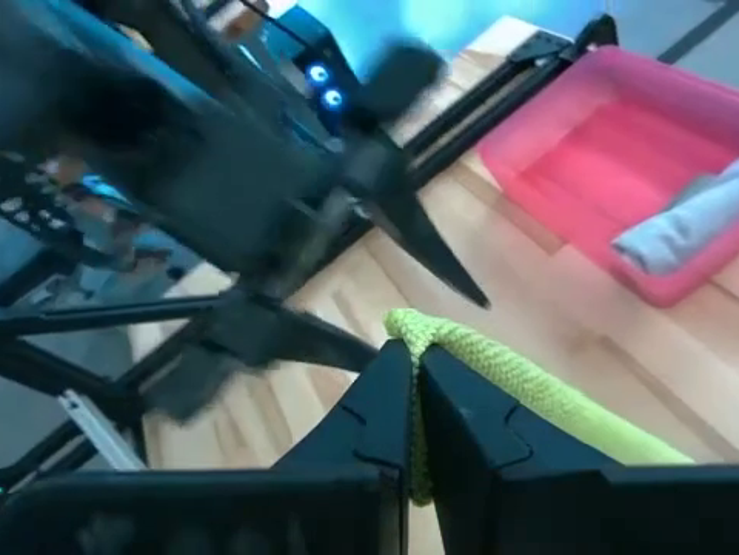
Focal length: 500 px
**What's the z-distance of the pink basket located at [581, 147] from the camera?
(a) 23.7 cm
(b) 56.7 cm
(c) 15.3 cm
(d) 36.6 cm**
b

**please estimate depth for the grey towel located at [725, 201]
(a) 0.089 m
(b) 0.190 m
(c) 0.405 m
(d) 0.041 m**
c

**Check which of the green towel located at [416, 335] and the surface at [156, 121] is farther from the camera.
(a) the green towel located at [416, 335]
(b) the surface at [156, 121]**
b

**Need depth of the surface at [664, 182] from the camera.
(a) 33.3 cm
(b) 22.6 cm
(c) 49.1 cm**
c

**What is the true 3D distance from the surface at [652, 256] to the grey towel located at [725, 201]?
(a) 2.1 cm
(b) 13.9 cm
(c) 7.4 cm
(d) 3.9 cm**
c

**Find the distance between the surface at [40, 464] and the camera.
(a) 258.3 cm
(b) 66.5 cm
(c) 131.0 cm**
b

